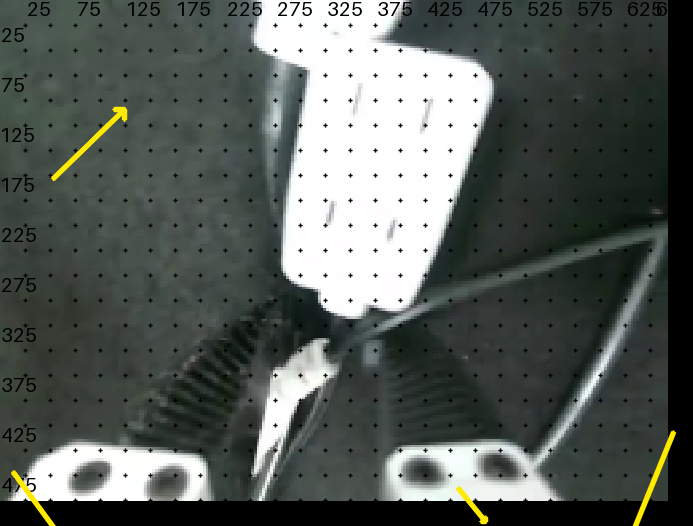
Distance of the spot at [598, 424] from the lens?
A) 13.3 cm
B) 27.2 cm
A
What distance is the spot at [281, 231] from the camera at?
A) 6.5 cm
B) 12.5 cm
B
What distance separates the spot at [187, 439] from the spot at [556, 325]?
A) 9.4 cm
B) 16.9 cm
A
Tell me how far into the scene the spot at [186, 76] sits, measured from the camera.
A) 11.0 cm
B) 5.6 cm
A
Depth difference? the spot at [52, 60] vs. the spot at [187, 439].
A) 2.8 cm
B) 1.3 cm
A
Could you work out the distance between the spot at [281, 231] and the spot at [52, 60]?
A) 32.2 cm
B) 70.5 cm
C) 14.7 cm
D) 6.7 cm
D
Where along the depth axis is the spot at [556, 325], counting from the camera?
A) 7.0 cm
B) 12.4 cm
B
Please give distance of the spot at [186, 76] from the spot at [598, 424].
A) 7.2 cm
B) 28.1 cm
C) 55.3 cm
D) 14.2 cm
D
